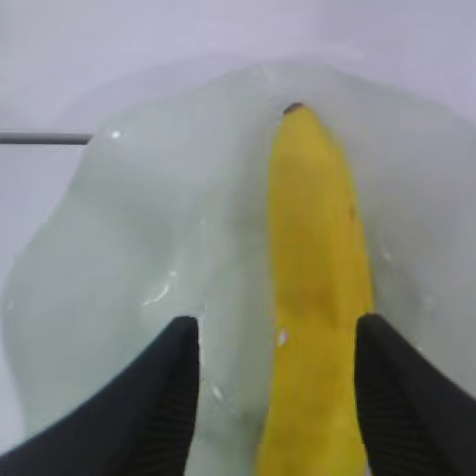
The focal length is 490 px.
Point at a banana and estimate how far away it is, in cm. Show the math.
Position in the image: (317, 298)
Edges: (274, 289), (372, 294)
Span in pixels = √((372 - 274)² + (294 - 289)²) = 98 px
True span ≈ 4.0 cm
Distance = focal length × true span / span in pixels = 490 × 4.0 / 98 = 20.0 cm
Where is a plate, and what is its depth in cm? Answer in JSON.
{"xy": [111, 298], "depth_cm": 22.1}
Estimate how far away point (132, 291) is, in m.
0.22
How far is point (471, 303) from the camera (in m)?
0.23
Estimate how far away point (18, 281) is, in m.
0.22
